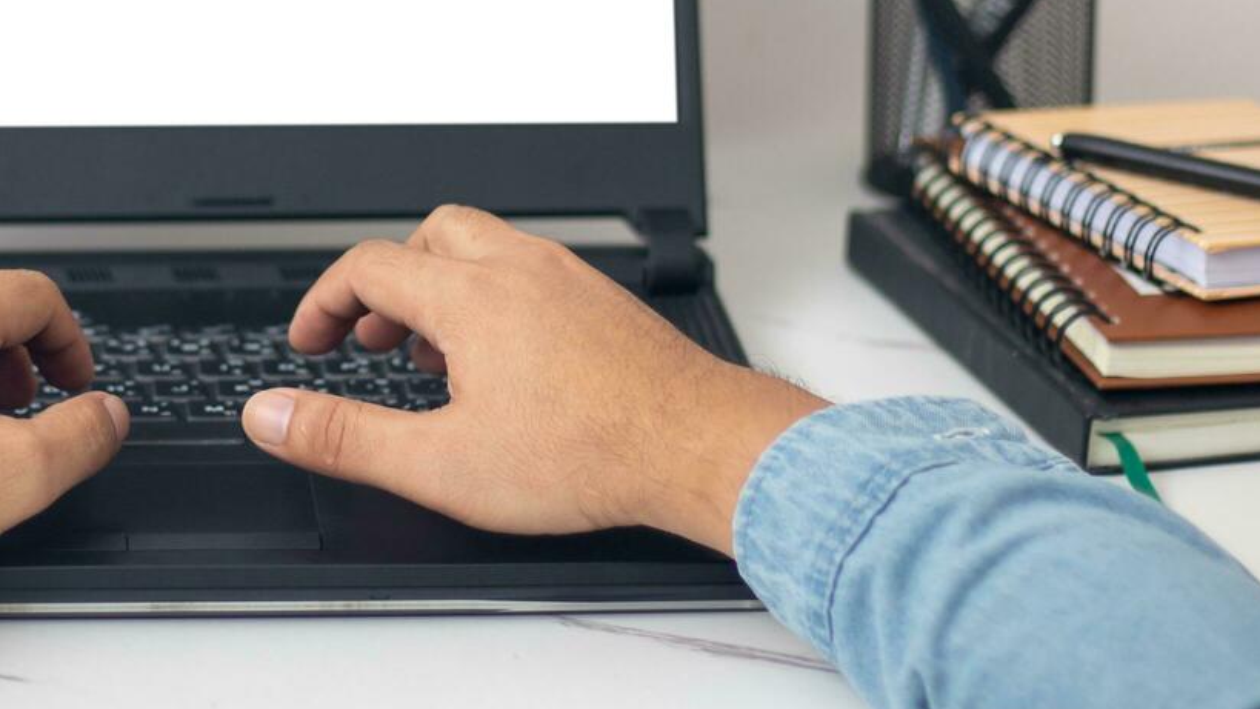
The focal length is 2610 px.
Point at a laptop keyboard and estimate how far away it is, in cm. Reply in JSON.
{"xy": [128, 371], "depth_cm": 79.9}
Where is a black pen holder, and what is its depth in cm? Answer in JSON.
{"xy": [985, 9], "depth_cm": 95.7}
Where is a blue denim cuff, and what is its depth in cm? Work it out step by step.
Pixel: (850, 492)
Edge pixels: (742, 569), (980, 406)
Size in pixels = sqrt((980 - 742)^2 + (569 - 406)^2) = 288 px
Real size ≈ 7.4 cm
Depth = focal length * real size / size in pixels = 2610 * 7.4 / 288 = 67.1 cm
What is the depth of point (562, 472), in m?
0.696
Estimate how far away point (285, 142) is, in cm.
86.3
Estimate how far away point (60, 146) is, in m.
0.859
